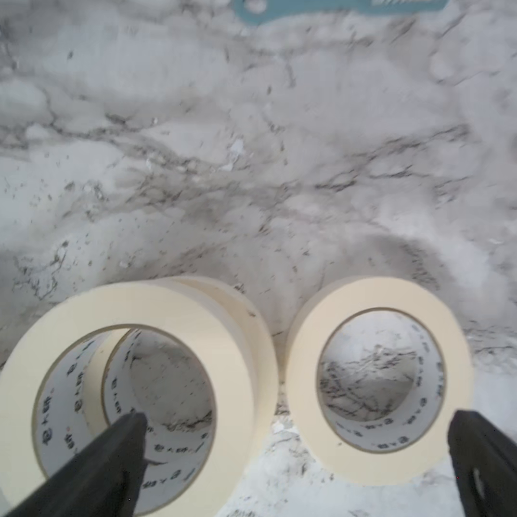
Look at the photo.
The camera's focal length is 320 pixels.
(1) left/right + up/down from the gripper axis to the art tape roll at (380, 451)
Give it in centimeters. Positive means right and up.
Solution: [+5.3, -9.5]
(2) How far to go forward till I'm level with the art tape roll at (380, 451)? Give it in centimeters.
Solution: 5.9
